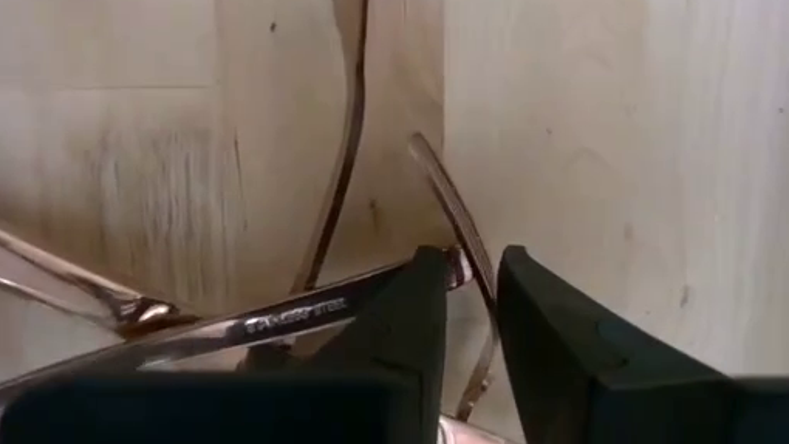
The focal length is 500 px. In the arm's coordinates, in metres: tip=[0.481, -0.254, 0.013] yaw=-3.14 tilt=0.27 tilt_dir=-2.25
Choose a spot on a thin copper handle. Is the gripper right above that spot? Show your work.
Thin copper handle: pixel (458, 211)
Going straight down, the gripper lands at: (459, 258)
Gap right in the picture ≈ 0.000 m
Gap up in the picture ≈ 0.011 m
Picture right, in the arm's axes = (cos(yaw), sin(yaw)) = (cos(-3.14), sin(-3.14)) = (-1.000, -0.002)
Picture up, in the arm's axes = (-sin(yaw), cos(yaw)) = (0.002, -1.000)
Move = gap right * picture right + gap up * picture up = 0.000 * (-1.000, -0.002) + 0.011 * (0.002, -1.000) = (0.000, -0.011) m
Goal = tip + move = (0.481, -0.254) + (0.000, -0.011) = (0.481, -0.265) m
Length of the move = sqrt(0.000^2 + (-0.011)^2) = 0.011 m
Lined up (within 0.02 m)? 0.011 < 0.02, so yes
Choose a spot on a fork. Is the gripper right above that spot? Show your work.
Fork: pixel (356, 101)
Going straight down, the gripper lands at: (459, 258)
Gap right in the picture ≈ -0.024 m
Gap up in the picture ≈ 0.036 m
Picture right, in the arm's axes = (cos(yaw), sin(yaw)) = (cos(-3.14), sin(-3.14)) = (-1.000, -0.002)
Picture up, in the arm's axes = (-sin(yaw), cos(yaw)) = (0.002, -1.000)
Move = gap right * picture right + gap up * picture up = -0.024 * (-1.000, -0.002) + 0.036 * (0.002, -1.000) = (0.024, -0.036) m
Goal = tip + move = (0.481, -0.254) + (0.024, -0.036) = (0.505, -0.290) m
Length of the move = sqrt(0.024^2 + (-0.036)^2) = 0.043 m
Lined up (within 0.02 m)? 0.043 >= 0.02, so no
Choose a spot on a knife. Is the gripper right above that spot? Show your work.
Knife: pixel (271, 321)
Going straight down, the gripper lands at: (459, 258)
Gap right in the picture ≈ -0.043 m
Gap up in the picture ≈ -0.011 m
Picture right, in the arm's axes = (cos(yaw), sin(yaw)) = (cos(-3.14), sin(-3.14)) = (-1.000, -0.002)
Picture up, in the arm's axes = (-sin(yaw), cos(yaw)) = (0.002, -1.000)
Move = gap right * picture right + gap up * picture up = -0.043 * (-1.000, -0.002) + (-0.011) * (0.002, -1.000) = (0.043, 0.011) m
Goal = tip + move = (0.481, -0.254) + (0.043, 0.011) = (0.524, -0.243) m
Length of the move = sqrt(0.043^2 + 0.011^2) = 0.044 m
Lined up (within 0.02 m)? 0.044 >= 0.02, so no
